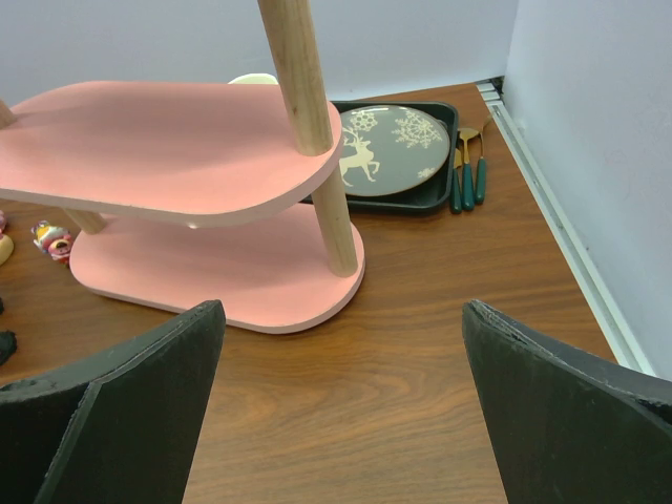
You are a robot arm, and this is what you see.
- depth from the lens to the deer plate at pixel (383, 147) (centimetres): 61.2
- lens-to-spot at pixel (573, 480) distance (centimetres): 7.7
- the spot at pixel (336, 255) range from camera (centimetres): 42.3
